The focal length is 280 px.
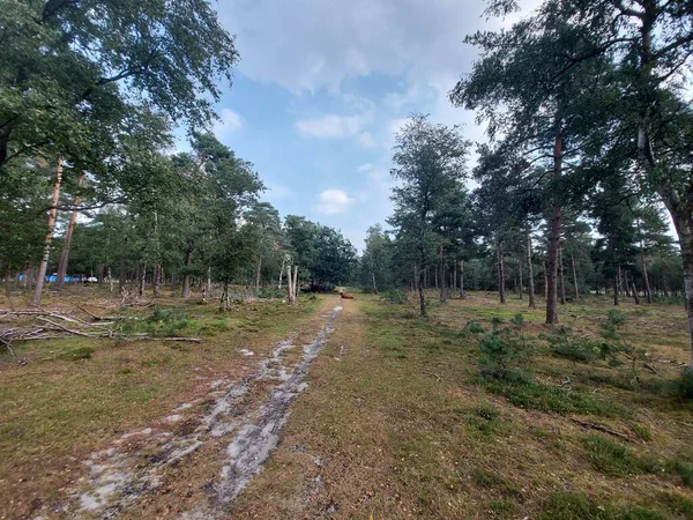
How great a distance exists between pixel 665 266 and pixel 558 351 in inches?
1623

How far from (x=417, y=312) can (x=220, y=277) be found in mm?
11894

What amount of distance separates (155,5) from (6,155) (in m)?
5.28

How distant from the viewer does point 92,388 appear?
4582 mm

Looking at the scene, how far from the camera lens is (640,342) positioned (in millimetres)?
9008

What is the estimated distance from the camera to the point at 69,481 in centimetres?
254

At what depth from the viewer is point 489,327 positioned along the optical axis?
11852 millimetres

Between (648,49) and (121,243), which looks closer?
(648,49)

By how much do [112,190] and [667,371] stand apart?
14.4m

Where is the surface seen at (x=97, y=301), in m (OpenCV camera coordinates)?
(-15.44, 2.54, 17.19)

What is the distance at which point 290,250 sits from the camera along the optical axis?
40125 mm

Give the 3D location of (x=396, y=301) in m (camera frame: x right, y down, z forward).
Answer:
(4.79, 3.91, 26.44)

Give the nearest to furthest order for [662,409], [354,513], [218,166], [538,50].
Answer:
[354,513], [662,409], [538,50], [218,166]

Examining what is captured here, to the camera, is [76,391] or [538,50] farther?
[538,50]

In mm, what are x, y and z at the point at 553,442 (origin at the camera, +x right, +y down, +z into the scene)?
(2522, 2213, 3371)

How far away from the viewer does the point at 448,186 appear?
47.5 feet

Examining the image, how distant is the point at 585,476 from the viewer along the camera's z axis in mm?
2756

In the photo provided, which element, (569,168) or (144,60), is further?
(569,168)

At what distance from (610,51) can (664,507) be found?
8738 millimetres

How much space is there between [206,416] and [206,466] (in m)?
1.23

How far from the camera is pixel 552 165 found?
12688mm

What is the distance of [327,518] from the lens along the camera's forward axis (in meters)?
2.22

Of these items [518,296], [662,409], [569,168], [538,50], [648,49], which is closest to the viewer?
[662,409]
